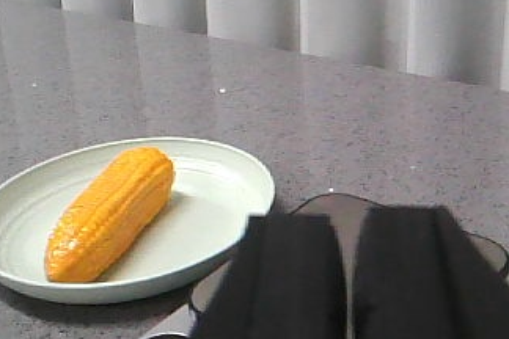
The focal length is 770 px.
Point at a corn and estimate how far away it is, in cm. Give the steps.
Location: (102, 223)
Endpoints: (82, 192), (132, 242)
Apparent size = sqrt((132 - 82)^2 + (242 - 192)^2) = 71 px
Real size ≈ 4.6 cm
Depth = focal length * real size / apparent size = 770 * 4.6 / 71 = 49.9 cm
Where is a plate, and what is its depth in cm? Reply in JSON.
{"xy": [225, 185], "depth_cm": 57.4}
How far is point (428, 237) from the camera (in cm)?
10.1
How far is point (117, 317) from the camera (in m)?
0.451
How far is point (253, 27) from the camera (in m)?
0.956
